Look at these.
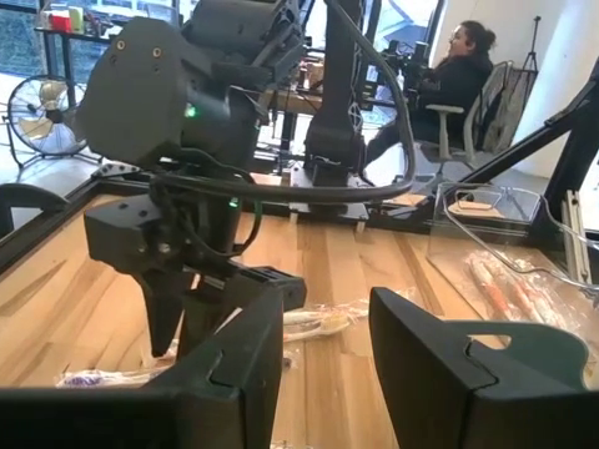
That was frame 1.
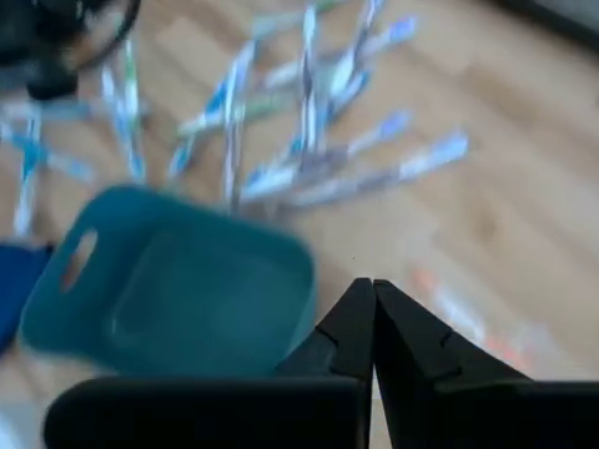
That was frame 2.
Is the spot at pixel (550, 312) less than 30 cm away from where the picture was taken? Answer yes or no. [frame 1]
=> no
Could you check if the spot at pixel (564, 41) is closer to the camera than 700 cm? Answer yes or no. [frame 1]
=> yes
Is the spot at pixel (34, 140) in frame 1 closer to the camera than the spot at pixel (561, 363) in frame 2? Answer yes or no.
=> no
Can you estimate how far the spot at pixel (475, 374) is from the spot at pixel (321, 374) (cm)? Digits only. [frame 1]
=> 31.9
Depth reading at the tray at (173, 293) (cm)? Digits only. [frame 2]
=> 38.2
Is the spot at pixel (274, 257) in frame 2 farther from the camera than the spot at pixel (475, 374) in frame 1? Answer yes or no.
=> yes
